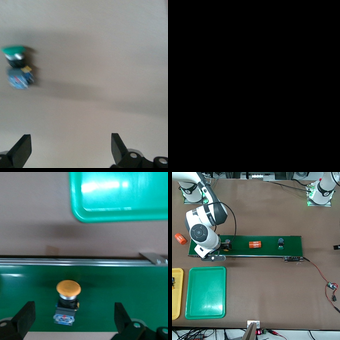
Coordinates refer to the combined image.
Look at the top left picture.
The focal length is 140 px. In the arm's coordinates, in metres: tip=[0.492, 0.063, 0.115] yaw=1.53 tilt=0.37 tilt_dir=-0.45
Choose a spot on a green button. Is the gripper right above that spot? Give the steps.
Green button: at (14, 50)
Where the gripper would land: (84, 90)
Gap right in the picture: about -0.123 m
Gap up in the picture: about 0.084 m
Picture right, in the arm's axes = (cos(yaw), sin(yaw)) = (cos(1.53), sin(1.53)) = (0.041, 0.999)
Picture up, in the arm's axes = (-sin(yaw), cos(yaw)) = (-0.999, 0.041)
Move = gap right * picture right + gap up * picture up = -0.123 * (0.041, 0.999) + 0.084 * (-0.999, 0.041) = (-0.089, -0.119) m
Target = tip + move = (0.492, 0.063) + (-0.089, -0.119) = (0.403, -0.056) m
Distance to move = sqrt((-0.089)^2 + (-0.119)^2) = 0.149 m
Lined up (within 0.02 m)? 0.149 >= 0.02, so no
